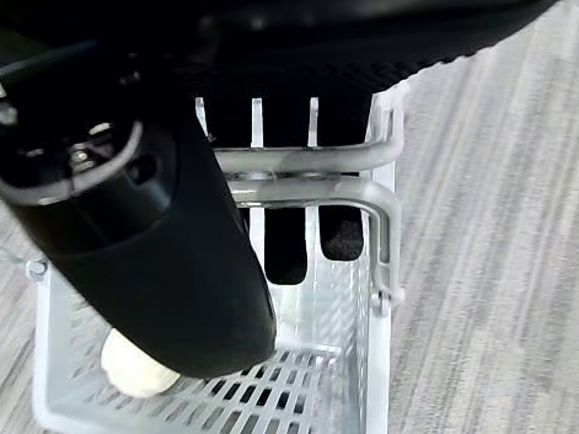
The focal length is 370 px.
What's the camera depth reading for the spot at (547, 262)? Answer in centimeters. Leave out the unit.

67.7

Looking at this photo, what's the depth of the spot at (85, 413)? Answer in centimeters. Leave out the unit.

29.8

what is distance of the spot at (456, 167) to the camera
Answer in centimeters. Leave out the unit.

72.2

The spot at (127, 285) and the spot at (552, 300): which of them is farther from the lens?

spot at (552, 300)

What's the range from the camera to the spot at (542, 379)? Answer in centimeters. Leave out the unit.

62.4

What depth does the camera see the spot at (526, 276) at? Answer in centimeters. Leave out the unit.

66.9

